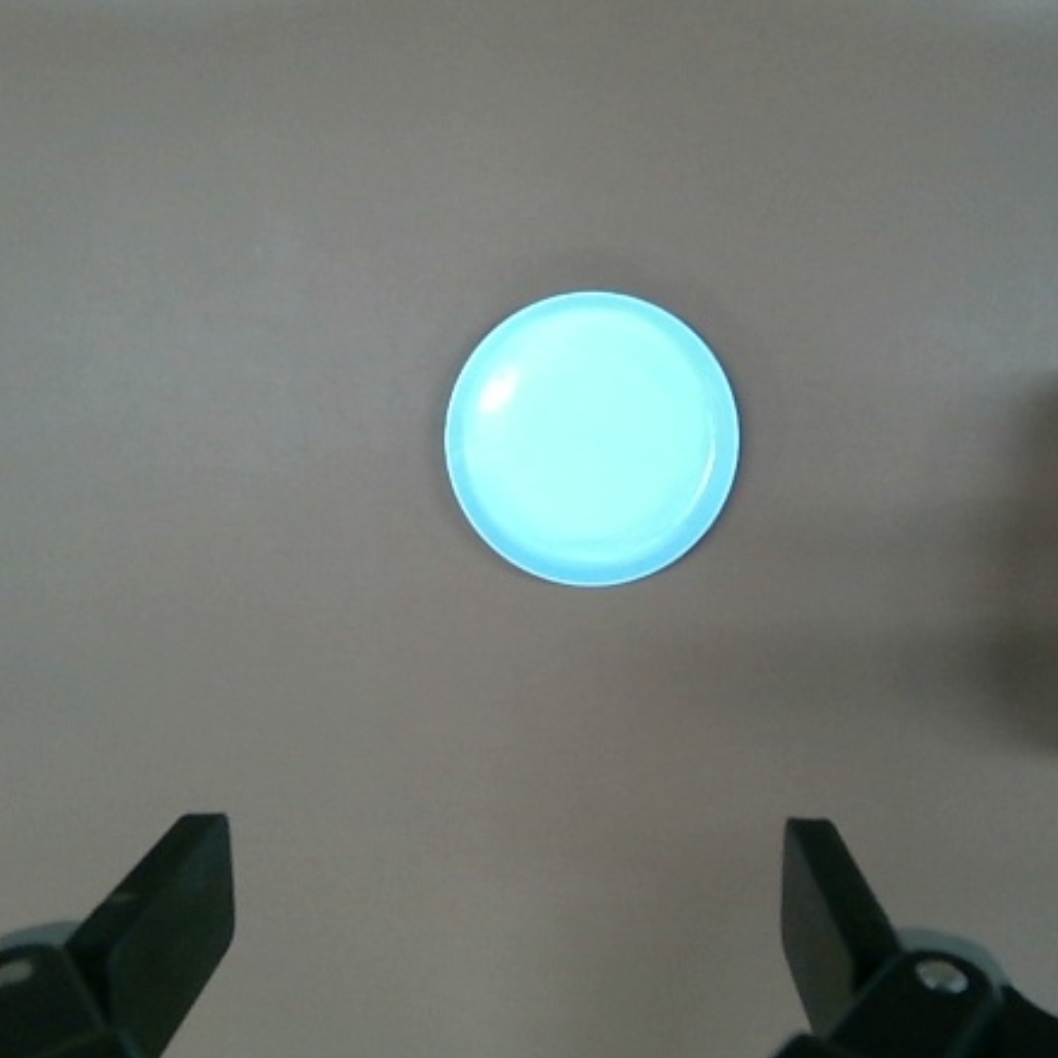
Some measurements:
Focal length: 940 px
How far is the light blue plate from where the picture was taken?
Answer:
about 60.4 centimeters
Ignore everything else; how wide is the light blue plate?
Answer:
about 18.6 centimeters
